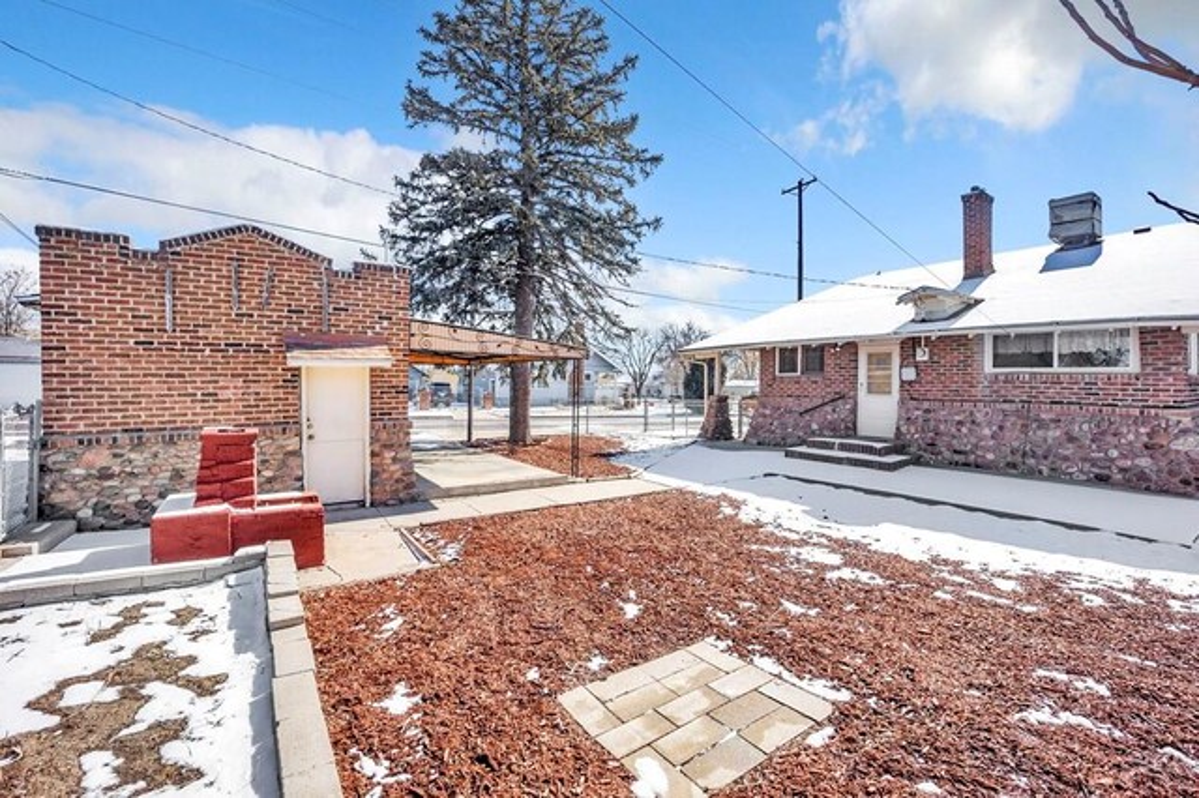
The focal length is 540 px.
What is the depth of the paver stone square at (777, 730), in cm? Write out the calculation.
Edges: (740, 733), (813, 723)
True size ≈ 38.7 cm
Size in the image = √((813 − 740)² + (733 − 723)²) = 74 px
Distance = focal length × true size ÷ size in the image = 540 × 38.7 ÷ 74 = 282.4 cm
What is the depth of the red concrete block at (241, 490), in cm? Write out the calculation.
Edges: (220, 493), (257, 484)
True size ≈ 39.2 cm
Size in the image = √((257 − 220)² + (493 − 484)²) = 38 px
Distance = focal length × true size ÷ size in the image = 540 × 39.2 ÷ 38 = 557.1 cm
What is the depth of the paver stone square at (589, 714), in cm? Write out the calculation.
Edges: (568, 690), (608, 731)
True size ≈ 31.2 cm
Size in the image = √((608 − 568)² + (731 − 690)²) = 57 px
Distance = focal length × true size ÷ size in the image = 540 × 31.2 ÷ 57 = 295.6 cm
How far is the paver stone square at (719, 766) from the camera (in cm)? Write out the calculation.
Edges: (693, 781), (752, 745)
True size ≈ 32.7 cm
Size in the image = √((752 − 693)² + (781 − 745)²) = 69 px
Distance = focal length × true size ÷ size in the image = 540 × 32.7 ÷ 69 = 255.9 cm
